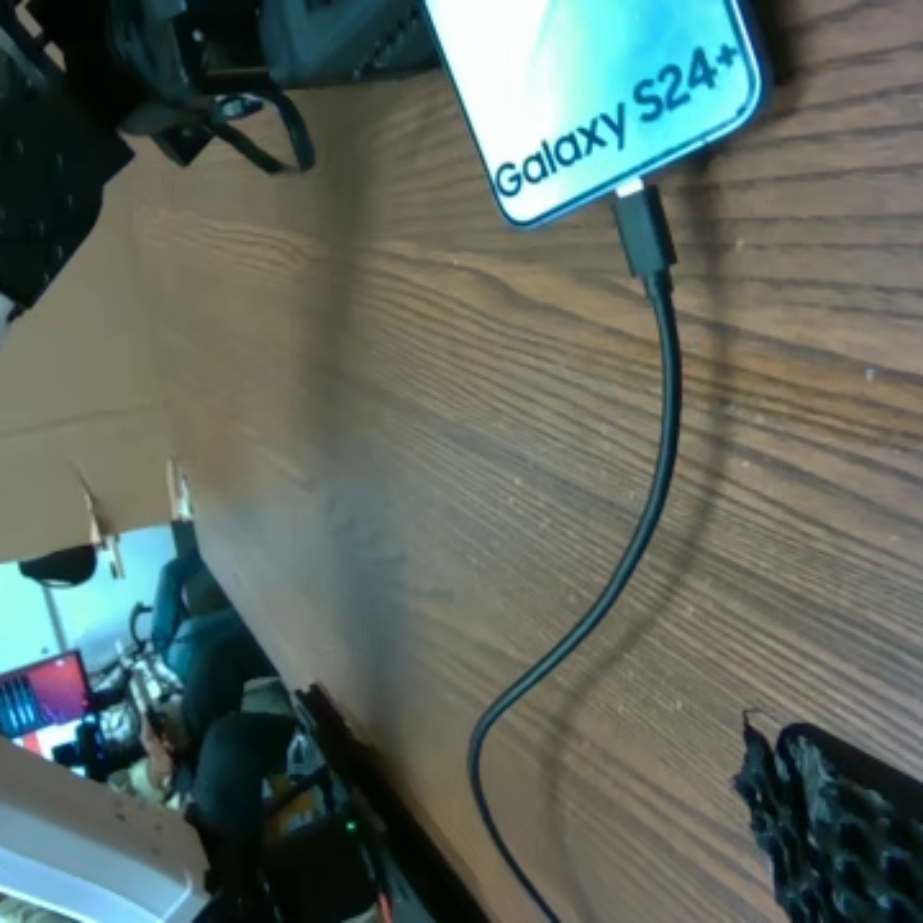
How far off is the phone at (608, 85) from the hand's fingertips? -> 160 mm.
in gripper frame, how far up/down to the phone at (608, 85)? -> Up: 70 mm.
